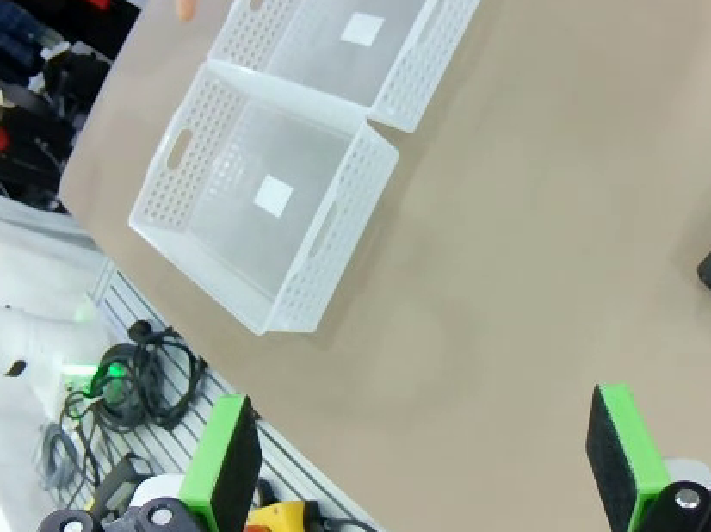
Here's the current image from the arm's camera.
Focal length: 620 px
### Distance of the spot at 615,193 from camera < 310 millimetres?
No

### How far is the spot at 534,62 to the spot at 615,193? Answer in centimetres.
The vector from the spot at 534,62 to the spot at 615,193 has a length of 14.8 centimetres.

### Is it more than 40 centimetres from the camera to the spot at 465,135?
Yes

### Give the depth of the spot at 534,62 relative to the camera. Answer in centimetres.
The depth of the spot at 534,62 is 51.6 centimetres.

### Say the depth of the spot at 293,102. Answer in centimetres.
The distance between the lens and the spot at 293,102 is 63.3 centimetres.

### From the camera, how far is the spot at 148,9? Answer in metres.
The depth of the spot at 148,9 is 1.007 metres.

